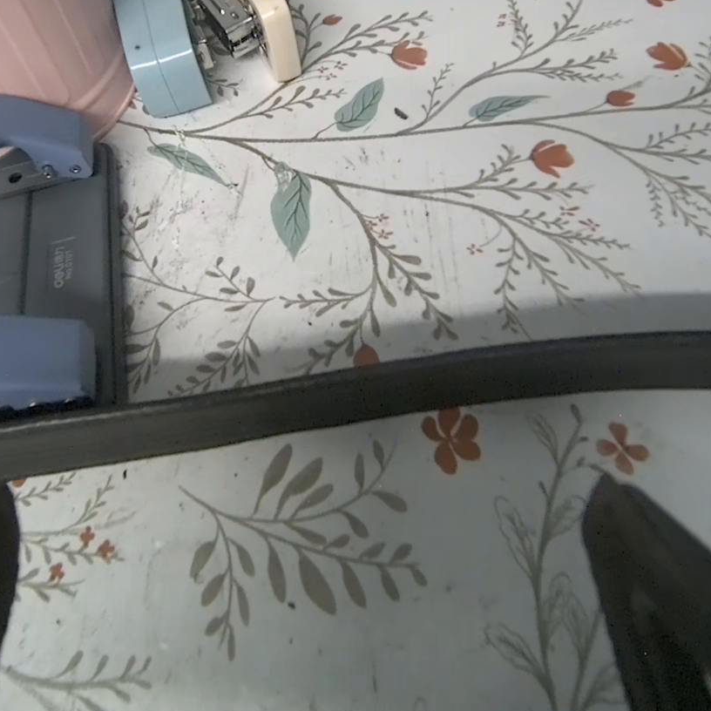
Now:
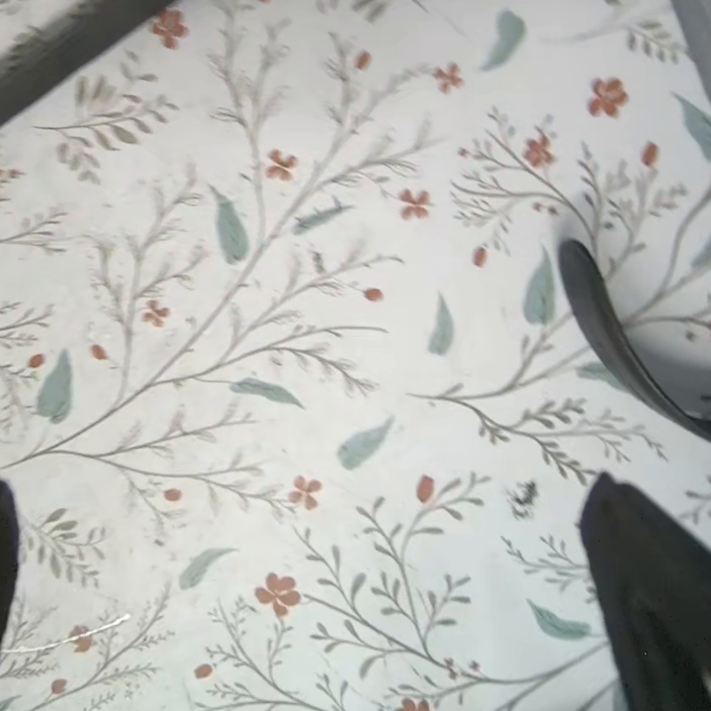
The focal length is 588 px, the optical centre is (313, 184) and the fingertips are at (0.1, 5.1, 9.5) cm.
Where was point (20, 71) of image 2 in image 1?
[205, 395]
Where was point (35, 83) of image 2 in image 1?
[226, 417]
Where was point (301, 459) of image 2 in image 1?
out of view
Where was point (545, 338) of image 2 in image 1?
out of view
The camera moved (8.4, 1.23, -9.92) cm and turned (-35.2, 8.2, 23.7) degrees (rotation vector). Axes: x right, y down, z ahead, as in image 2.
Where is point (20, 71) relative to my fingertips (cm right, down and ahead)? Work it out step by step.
Same point in image 1: (205, 395)
Lens distortion: small
Corrected for the turn = (205, 395) rotated by (35.2, -8.2, -23.7) degrees = (141, 76)
Parallax in x = 141 − 20 = 121 px
Pixels from centre = 141 − 313 = -172 px
Depth = (focal length × move right − pixels from centre × move ahead) ÷ parallax = (588 × 8.4 − (-172) × (-9.92)) ÷ 121 = (4939.2 − 1706.24) ÷ 121 = 3232.96 ÷ 121 = 26.7 cm
Right of the camera ≈ -13.3 cm
Down from the camera ≈ -4.7 cm
Offset = (right, down, depth) − fingertips = (-13.3, -4.7, 26.7) − (0.1, 5.1, 9.5) = (-13.4, -9.8, 17.2) cm
If I closed now, would that point be between the fingertips? no
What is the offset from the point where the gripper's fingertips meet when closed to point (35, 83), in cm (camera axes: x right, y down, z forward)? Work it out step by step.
Same point in image 1: (226, 417)
Lens distortion: small
Corrected for the turn = (226, 417) rotated by (35.2, -8.2, -23.7) degrees = (170, 85)
Parallax in x = 170 − 35 = 135 px
Pixels from centre = 170 − 313 = -143 px
Depth = (focal length × move right − pixels from centre × move ahead) ÷ parallax = (588 × 8.4 − (-143) × (-9.92)) ÷ 135 = (4939.2 − 1418.56) ÷ 135 = 3520.64 ÷ 135 = 26.1 cm
Right of the camera ≈ -12.3 cm
Down from the camera ≈ -4.2 cm
Offset = (right, down, depth) − fingertips = (-12.3, -4.2, 26.1) − (0.1, 5.1, 9.5) = (-12.4, -9.3, 16.6) cm
If I closed now, would that point be between the fingertips? no
